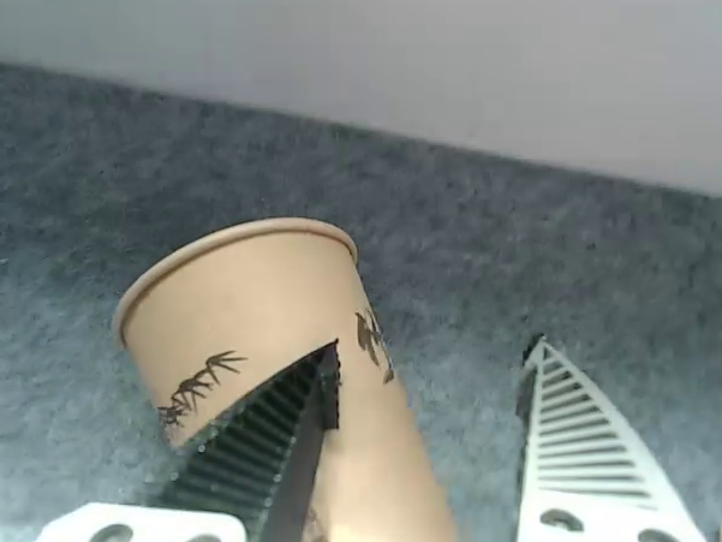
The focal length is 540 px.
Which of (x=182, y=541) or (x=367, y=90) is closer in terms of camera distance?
(x=182, y=541)

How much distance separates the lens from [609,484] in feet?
0.27

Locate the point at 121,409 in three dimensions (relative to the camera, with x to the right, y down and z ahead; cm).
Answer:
(-7.9, 4.5, 18.0)

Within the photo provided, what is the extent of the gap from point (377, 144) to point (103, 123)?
0.419ft

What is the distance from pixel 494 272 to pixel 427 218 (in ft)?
0.11

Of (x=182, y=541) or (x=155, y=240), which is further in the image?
(x=155, y=240)

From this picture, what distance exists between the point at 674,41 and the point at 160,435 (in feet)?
0.76

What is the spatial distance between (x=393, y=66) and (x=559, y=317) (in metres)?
0.14

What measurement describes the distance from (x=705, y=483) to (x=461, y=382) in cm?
7.6

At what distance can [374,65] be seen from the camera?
0.821 feet

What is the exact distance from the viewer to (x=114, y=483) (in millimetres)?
168

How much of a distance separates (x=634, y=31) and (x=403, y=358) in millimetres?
152

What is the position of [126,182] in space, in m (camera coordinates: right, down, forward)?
(-0.100, -0.038, 0.234)

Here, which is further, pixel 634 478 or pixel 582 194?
pixel 582 194

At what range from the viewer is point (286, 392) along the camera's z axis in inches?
4.42

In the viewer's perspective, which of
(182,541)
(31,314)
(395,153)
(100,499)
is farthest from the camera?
(395,153)

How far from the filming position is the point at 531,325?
188mm

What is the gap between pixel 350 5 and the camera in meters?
0.23

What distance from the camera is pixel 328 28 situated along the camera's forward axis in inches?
9.57

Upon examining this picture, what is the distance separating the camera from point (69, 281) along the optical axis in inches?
8.19

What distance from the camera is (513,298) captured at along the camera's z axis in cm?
19.4

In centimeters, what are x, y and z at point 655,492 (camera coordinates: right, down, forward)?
(4.4, 3.3, 8.1)

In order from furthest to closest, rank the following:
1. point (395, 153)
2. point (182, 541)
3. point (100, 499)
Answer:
point (395, 153)
point (100, 499)
point (182, 541)
